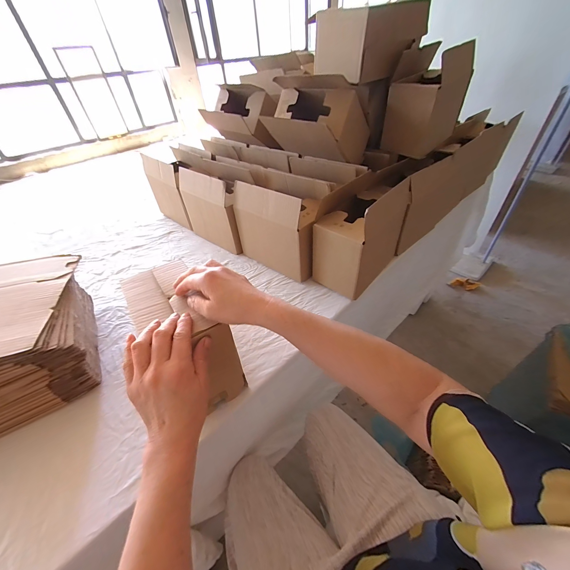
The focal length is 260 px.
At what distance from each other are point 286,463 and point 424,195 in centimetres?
108.4

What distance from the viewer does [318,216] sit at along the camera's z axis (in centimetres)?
58.4

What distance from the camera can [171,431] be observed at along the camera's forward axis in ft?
0.929

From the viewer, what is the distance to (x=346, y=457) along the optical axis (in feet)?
1.822

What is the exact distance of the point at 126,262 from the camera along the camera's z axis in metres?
0.808

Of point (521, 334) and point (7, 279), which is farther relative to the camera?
point (521, 334)

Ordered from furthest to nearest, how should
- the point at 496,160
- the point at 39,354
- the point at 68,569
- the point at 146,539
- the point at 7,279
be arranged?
the point at 496,160 → the point at 7,279 → the point at 39,354 → the point at 68,569 → the point at 146,539

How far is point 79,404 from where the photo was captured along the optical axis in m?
0.471

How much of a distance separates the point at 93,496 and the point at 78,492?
0.025 metres

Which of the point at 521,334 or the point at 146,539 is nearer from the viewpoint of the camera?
the point at 146,539

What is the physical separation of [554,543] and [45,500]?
0.564m

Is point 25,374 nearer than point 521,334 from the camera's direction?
Yes

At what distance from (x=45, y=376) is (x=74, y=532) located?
22.4 centimetres

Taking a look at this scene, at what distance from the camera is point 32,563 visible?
1.036 ft

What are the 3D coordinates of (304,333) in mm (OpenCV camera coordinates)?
(24, 59, 317)

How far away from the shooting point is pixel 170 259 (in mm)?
814

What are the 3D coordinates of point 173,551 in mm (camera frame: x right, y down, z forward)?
(-105, 251, 245)

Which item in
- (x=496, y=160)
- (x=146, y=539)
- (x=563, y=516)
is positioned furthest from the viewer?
(x=496, y=160)

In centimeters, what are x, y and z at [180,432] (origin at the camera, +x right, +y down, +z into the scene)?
(-11.5, 16.3, 28.6)

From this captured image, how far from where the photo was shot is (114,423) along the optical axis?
0.441 m

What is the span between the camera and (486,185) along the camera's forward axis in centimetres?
119.6

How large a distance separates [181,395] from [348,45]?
813mm

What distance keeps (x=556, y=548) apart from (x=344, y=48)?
2.883 feet
